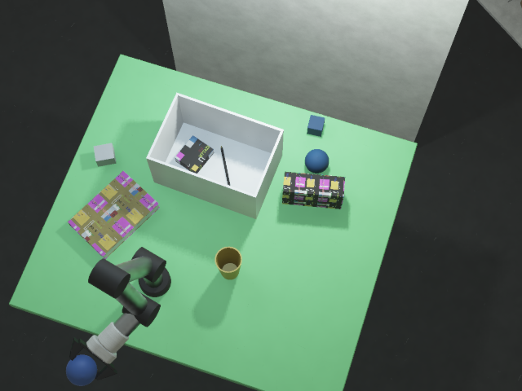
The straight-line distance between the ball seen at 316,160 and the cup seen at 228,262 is 0.36 m.
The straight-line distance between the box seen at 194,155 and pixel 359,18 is 0.63 m.
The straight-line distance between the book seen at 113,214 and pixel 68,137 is 1.03 m.
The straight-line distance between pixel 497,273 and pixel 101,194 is 1.48 m.
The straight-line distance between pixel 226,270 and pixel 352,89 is 0.93 m.
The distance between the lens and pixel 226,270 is 2.33 m.
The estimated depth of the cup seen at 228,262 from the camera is 2.34 m.
